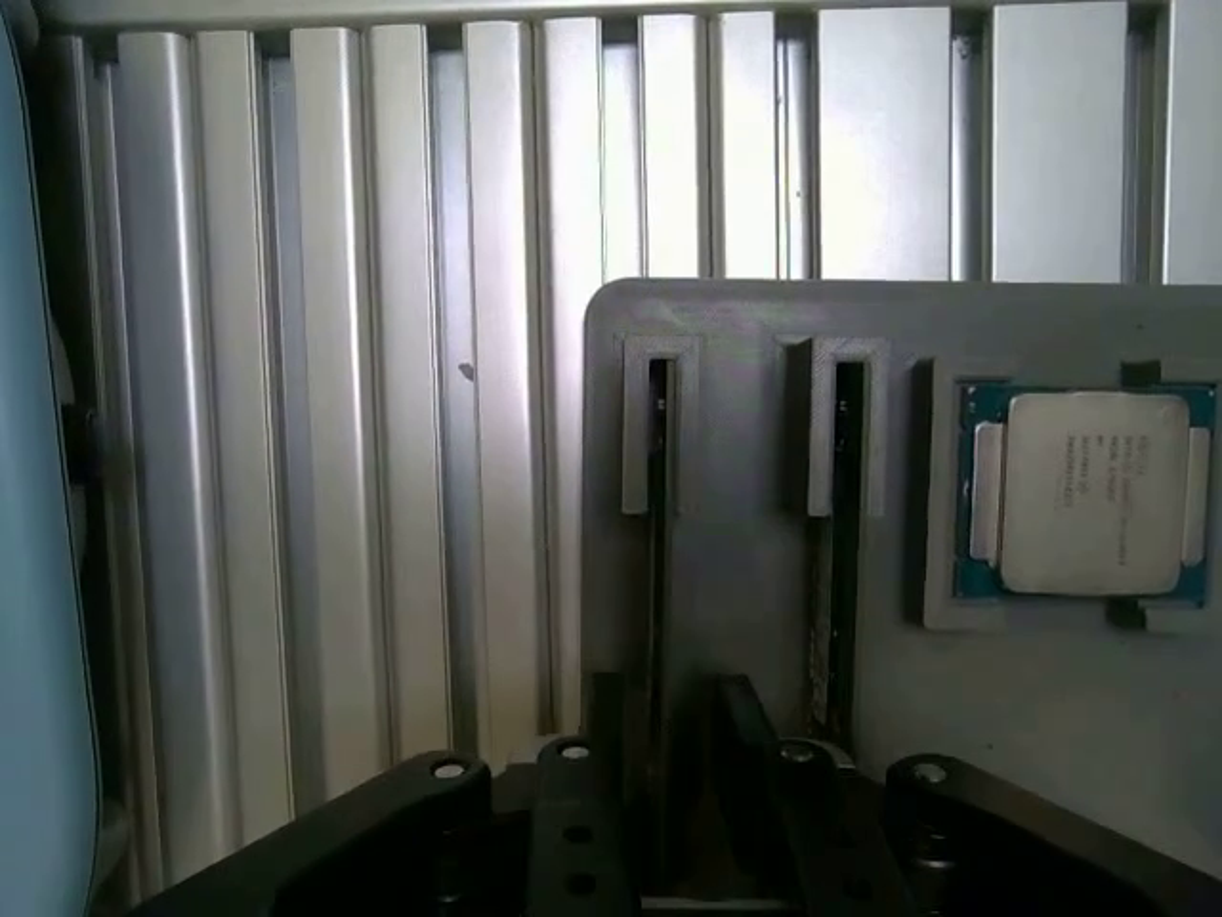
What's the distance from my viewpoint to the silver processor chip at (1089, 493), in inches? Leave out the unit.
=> 6
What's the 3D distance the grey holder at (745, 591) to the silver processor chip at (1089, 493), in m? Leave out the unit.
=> 0.07
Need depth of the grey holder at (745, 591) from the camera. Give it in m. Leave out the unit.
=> 0.17
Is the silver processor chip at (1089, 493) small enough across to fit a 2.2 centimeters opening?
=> No
